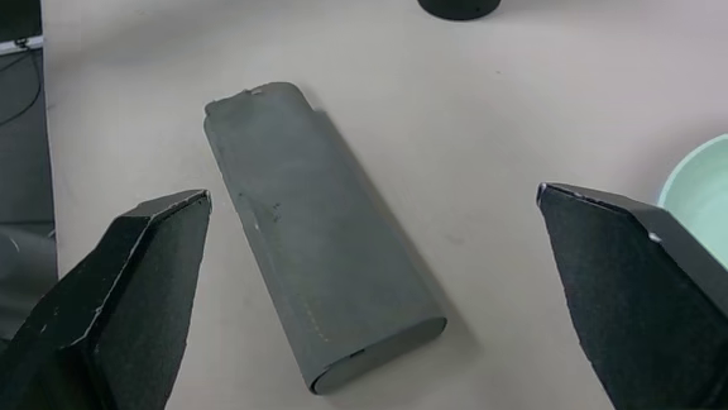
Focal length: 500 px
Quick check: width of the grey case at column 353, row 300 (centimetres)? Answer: about 5.7 centimetres
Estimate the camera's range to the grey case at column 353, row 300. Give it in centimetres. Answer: about 18.8 centimetres
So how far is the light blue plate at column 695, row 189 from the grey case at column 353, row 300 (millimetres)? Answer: about 154 millimetres
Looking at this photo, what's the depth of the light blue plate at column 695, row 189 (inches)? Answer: about 8.2 inches
